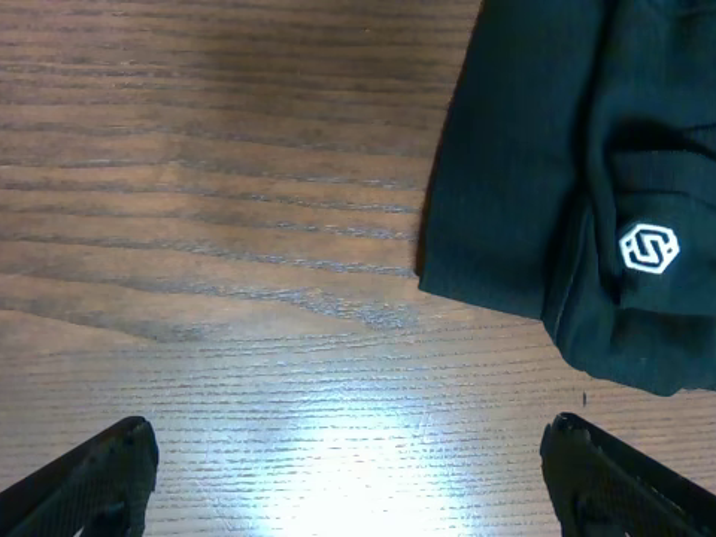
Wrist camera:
From the viewpoint of this photo, point (579, 425) is 8.5 cm away.
The camera sees point (351, 130) at a depth of 19.0 cm.
Looking through the camera, point (575, 196) is about 19.3 cm away.
Depth-wise, of point (126, 425) and point (510, 127), the nearer is point (126, 425).
